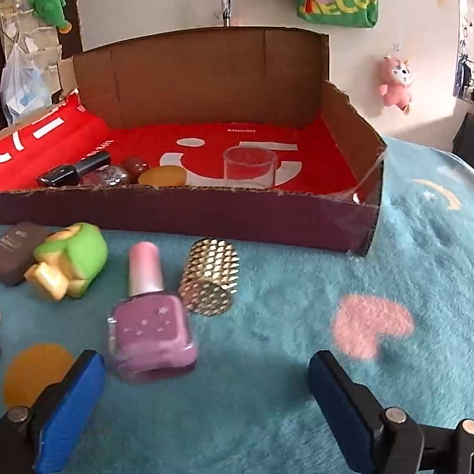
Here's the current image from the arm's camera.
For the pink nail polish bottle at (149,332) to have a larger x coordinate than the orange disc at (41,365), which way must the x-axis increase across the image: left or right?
right
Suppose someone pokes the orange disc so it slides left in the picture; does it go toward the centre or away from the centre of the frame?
away from the centre
